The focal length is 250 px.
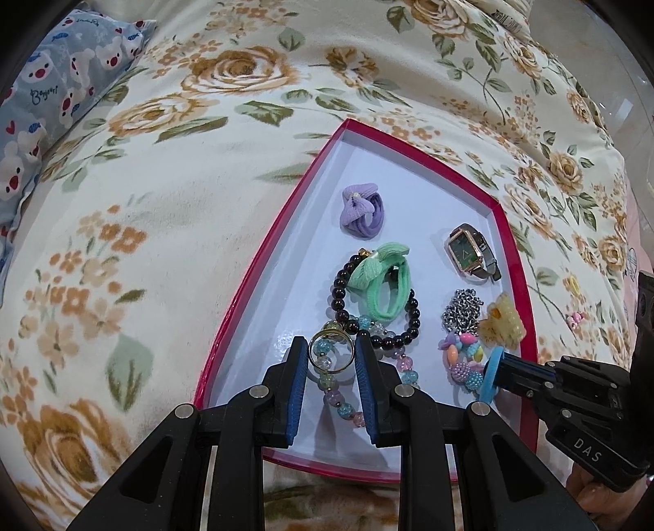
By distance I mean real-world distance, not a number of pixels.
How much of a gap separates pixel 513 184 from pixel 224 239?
48.2cm

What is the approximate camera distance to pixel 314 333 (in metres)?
0.137

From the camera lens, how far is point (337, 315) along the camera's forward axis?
0.456 feet

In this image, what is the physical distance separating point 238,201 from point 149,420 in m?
0.172

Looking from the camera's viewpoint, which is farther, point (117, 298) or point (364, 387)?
point (117, 298)

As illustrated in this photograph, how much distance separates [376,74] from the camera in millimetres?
345

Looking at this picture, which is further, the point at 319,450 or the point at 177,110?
the point at 177,110

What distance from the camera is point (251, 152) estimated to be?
22.4cm

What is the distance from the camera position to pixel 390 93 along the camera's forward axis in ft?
1.221

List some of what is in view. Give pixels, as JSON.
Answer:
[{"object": "purple hair tie", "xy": [361, 210]}, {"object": "silver chain", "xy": [459, 310]}, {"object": "green hair tie", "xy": [384, 282]}, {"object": "black bead bracelet", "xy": [413, 319]}, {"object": "red-rimmed tray", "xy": [286, 228]}, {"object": "gold ring", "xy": [331, 353]}]

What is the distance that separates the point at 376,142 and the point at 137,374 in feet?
0.986

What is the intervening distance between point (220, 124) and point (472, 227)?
30.8cm

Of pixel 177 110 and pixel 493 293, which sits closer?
pixel 493 293

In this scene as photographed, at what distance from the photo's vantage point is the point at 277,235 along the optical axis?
0.140m

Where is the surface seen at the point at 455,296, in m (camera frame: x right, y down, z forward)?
(0.097, 0.013, 0.180)

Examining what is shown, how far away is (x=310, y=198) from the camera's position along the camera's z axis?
0.615 feet

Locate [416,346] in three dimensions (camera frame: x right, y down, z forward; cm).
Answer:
(5.5, 4.3, 15.3)

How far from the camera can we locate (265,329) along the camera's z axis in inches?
5.14
